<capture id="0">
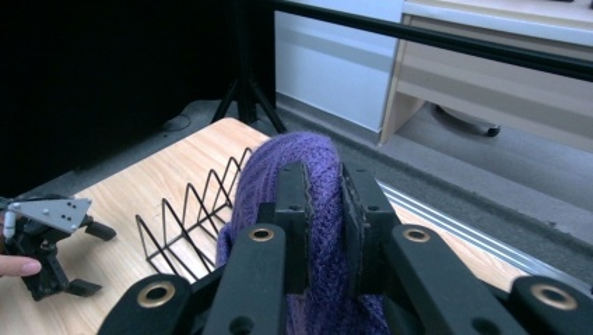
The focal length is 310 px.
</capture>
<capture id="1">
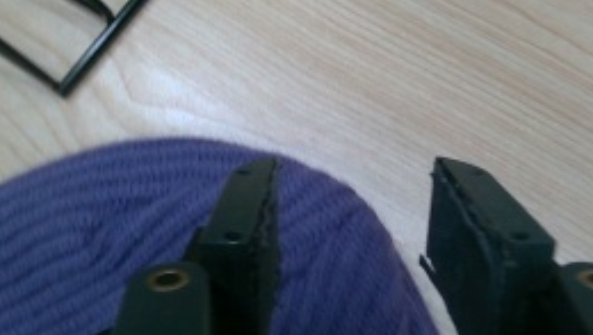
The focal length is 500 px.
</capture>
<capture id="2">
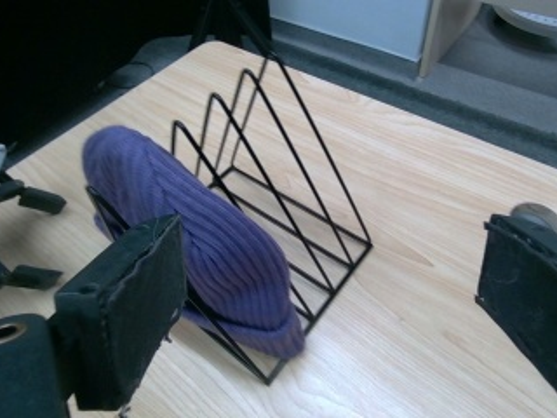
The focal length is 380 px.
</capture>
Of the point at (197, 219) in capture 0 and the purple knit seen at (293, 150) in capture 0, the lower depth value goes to the purple knit seen at (293, 150) in capture 0.
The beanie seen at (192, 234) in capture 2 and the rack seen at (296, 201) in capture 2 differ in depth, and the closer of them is the beanie.
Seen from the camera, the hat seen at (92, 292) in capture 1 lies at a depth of 155 mm.
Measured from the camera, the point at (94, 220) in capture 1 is 162 mm away.
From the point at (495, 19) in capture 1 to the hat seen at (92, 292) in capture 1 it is 165 mm.
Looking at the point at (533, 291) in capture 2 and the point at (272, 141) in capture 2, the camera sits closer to the point at (533, 291) in capture 2.
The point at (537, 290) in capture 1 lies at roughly 71 mm from the camera.
